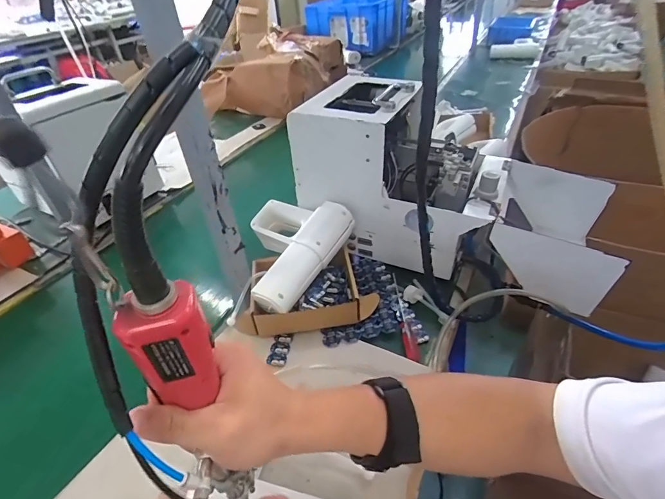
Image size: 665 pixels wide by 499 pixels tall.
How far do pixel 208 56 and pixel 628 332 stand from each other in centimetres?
112.8

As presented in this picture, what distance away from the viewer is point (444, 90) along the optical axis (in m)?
1.56

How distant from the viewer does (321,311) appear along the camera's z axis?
56.3 centimetres

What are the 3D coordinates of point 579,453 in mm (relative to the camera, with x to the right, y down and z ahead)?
(189, 156, 284)

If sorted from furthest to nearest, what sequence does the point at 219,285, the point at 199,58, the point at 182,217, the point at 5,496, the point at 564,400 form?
1. the point at 219,285
2. the point at 182,217
3. the point at 5,496
4. the point at 564,400
5. the point at 199,58

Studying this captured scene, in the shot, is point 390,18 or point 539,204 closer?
point 539,204

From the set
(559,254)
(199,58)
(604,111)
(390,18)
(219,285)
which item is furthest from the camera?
(390,18)

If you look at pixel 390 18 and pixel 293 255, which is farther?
pixel 390 18

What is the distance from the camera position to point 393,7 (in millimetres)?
2009

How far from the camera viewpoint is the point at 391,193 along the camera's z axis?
70.5 cm

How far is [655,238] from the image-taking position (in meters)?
1.01

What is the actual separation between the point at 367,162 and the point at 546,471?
1.474ft

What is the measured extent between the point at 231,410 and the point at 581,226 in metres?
0.75

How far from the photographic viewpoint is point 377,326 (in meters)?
0.59

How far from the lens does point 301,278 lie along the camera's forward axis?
0.56 meters

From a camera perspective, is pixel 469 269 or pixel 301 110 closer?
pixel 301 110

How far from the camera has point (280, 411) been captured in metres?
0.26

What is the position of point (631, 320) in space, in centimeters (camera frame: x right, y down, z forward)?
(73.4, 17.4, 91.1)

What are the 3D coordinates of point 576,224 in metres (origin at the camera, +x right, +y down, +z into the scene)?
(0.479, -0.049, 0.730)

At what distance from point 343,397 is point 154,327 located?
0.17 metres

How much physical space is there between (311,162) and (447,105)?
32.71 inches

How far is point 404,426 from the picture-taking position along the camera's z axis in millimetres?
298

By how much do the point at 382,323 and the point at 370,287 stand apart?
84mm
